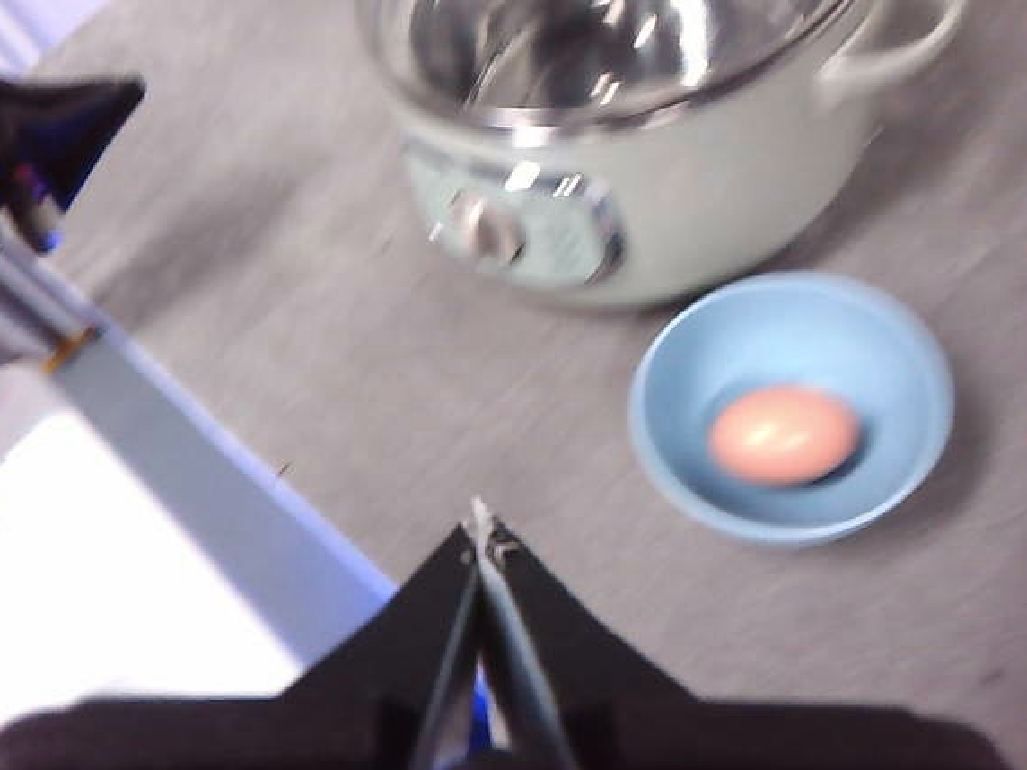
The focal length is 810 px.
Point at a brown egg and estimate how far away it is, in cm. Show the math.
Pixel: (783, 435)
Opposite edges: (783, 385), (783, 487)
Size in the image = 487 - 385 = 102 px
Physical size: about 4.5 cm
Depth = focal length * physical size / size in the image = 810 * 4.5 / 102 = 35.7 cm
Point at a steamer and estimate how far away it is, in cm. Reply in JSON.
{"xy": [667, 192], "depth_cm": 34.7}
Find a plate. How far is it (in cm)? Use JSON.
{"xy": [684, 462], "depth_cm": 36.7}
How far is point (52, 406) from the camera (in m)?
0.536
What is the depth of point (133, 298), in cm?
56.1
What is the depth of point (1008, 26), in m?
0.465
